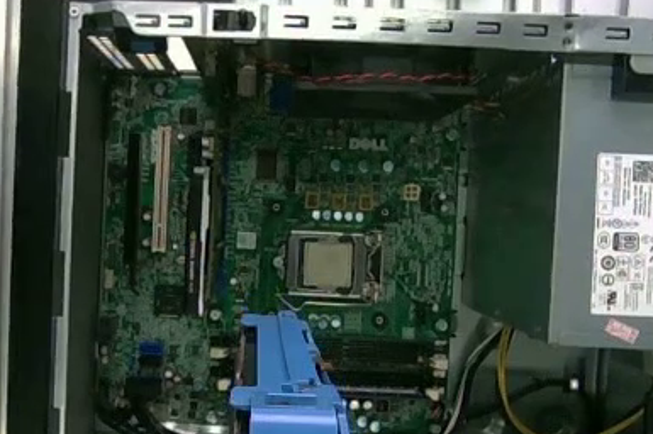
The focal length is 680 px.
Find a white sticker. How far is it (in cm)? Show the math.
Position in the image: (638, 260)
Opposite edges: (635, 316), (642, 155)
Size in the image = √((642 − 635)² + (316 − 155)²) = 161 px
True size ≈ 7.8 cm
Depth = focal length × true size / size in the image = 680 × 7.8 / 161 = 32.9 cm
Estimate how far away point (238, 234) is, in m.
0.471
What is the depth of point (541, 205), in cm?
34.2
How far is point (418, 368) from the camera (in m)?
0.464
